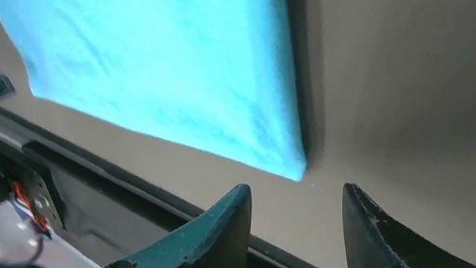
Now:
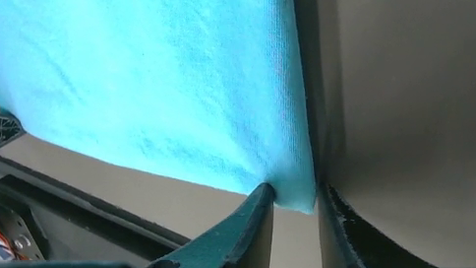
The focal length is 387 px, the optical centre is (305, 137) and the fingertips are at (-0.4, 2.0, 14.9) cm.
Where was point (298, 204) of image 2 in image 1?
[289, 171]
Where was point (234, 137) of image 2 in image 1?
[236, 107]
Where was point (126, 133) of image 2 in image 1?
[144, 103]
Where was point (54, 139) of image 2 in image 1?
[79, 106]
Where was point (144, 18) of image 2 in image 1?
[162, 3]
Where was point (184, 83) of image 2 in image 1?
[191, 60]
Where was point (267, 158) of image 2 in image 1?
[264, 127]
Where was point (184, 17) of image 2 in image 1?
[195, 3]
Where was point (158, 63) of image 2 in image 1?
[176, 43]
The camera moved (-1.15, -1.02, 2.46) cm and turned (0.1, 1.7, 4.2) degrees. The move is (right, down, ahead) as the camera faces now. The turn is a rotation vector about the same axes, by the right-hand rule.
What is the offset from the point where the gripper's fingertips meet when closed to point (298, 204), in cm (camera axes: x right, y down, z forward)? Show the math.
Match in image 1: (289, 171)
Lens distortion: small
Corrected for the turn = (289, 171) rotated by (-0.1, -1.7, -4.2) degrees = (280, 173)
Disparity in y = 173 − 204 = -31 px
Pixels from centre = 173 − 137 = 36 px
Depth = (focal length × move down − pixels from centre × move ahead) ÷ disparity = (387 × (-1.02) − 36 × 2.46) ÷ (-31) = (-394.74 − 88.56) ÷ (-31) = -483.3 ÷ (-31) = 15.6 cm
Right of the camera = (x − centre x) × depth ÷ focal length = (298 − 305) × 15.6 ÷ 387 = -0.3 cm
Down from the camera = (y − centre y) × depth ÷ focal length = (204 − 137) × 15.6 ÷ 387 = 2.7 cm
Offset = (right, down, depth) − fingertips = (-0.3, 2.7, 15.6) − (-0.4, 2.0, 14.9) = (0.1, 0.7, 0.7) cm
Is that point where the fingertips would close? yes
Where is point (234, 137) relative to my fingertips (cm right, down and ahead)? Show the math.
Match in image 1: (236, 107)
Lens distortion: small
Corrected for the turn = (236, 107) rotated by (-0.1, -1.7, -4.2) degrees = (222, 113)
Disparity in y = 113 − 137 = -24 px
Pixels from centre = 113 − 137 = -24 px
Depth = (focal length × move down − pixels from centre × move ahead) ÷ disparity = (387 × (-1.02) − (-24) × 2.46) ÷ (-24) = (-394.74 − (-59.04)) ÷ (-24) = -335.7 ÷ (-24) = 14.0 cm
Right of the camera = (x − centre x) × depth ÷ focal length = (234 − 305) × 14.0 ÷ 387 = -2.6 cm
Down from the camera = (y − centre y) × depth ÷ focal length = (137 − 137) × 14.0 ÷ 387 = 0.0 cm
Offset = (right, down, depth) − fingertips = (-2.6, 0.0, 14.0) − (-0.4, 2.0, 14.9) = (-2.2, -2.0, -0.9) cm
Is that point where the fingertips would close? no
